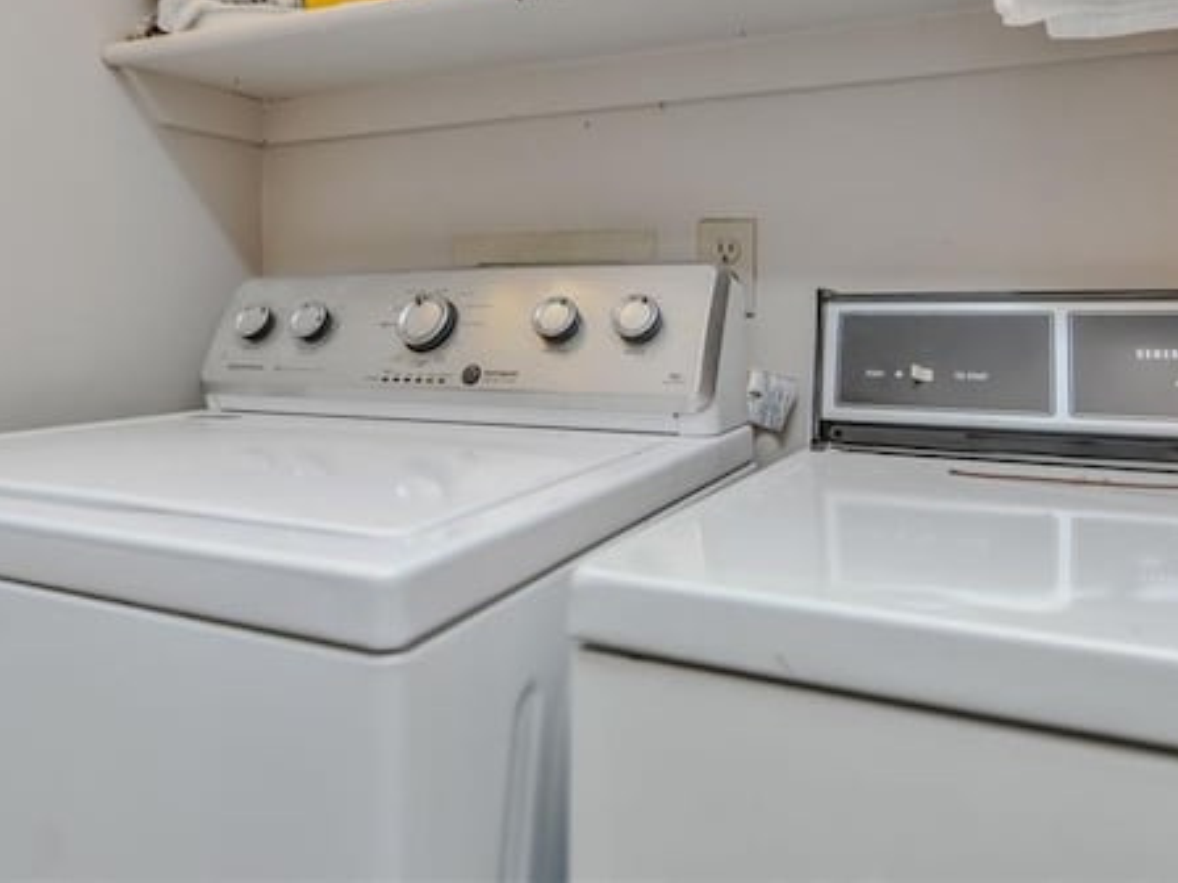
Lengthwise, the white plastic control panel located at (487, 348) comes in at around 0.7 m.
